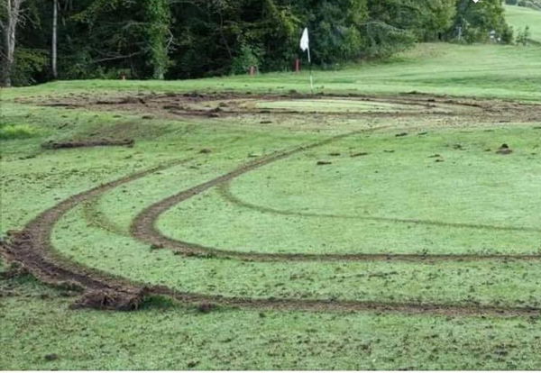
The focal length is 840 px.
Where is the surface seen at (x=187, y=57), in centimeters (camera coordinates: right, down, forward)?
(-414, -642, 4172)

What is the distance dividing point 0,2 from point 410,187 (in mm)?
31520

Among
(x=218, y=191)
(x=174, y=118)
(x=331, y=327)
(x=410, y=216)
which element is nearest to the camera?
(x=331, y=327)

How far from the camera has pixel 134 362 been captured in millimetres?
6090

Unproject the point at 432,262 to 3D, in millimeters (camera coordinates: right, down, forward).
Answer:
(1552, 731, 8062)

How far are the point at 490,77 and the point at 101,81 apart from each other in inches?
508

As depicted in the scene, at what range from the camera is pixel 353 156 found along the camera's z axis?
46.5 ft

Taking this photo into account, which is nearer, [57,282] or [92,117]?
[57,282]

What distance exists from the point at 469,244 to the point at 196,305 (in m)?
2.95

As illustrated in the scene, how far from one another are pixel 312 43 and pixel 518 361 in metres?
34.4

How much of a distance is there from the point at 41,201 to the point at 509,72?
2082 centimetres

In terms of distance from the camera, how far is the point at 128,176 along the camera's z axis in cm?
1377

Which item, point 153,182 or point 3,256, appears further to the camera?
point 153,182

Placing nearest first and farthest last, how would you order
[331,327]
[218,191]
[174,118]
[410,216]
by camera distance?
[331,327] < [410,216] < [218,191] < [174,118]

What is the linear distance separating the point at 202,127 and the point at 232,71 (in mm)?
21799

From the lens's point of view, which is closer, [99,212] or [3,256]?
[3,256]

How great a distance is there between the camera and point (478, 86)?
1006 inches

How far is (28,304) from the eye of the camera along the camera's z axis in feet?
25.2

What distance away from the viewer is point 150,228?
1009 cm

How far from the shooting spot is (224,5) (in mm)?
39656

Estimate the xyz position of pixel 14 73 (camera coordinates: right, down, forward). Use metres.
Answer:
(-11.77, -5.21, 38.72)

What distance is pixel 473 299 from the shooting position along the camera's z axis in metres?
7.04

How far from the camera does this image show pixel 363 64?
40.1 metres
